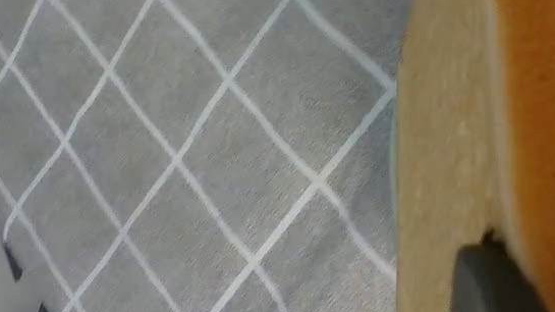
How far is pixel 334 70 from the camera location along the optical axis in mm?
295

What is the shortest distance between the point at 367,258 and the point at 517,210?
185mm

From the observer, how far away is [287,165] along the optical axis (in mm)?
308

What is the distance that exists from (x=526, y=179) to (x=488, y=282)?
0.017 metres

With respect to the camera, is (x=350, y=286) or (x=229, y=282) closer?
(x=350, y=286)

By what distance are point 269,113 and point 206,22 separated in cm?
4.3

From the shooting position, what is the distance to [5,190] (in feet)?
1.305

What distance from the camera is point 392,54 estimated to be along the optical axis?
0.931 ft

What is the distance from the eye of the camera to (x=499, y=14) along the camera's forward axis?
12.0cm

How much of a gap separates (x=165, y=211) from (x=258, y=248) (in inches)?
1.73

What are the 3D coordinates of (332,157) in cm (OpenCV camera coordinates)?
(1.7, 0.0, 29.7)

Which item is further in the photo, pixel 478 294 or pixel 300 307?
pixel 300 307

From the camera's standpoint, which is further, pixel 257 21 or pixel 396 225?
pixel 257 21

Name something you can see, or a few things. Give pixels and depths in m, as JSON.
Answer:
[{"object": "orange crust", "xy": [551, 9], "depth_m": 0.120}]

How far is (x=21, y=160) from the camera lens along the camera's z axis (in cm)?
39.0

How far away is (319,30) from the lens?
0.297 m

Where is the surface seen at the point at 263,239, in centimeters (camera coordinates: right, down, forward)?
(-0.5, 2.8, 31.6)

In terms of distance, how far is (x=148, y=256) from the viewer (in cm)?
34.8
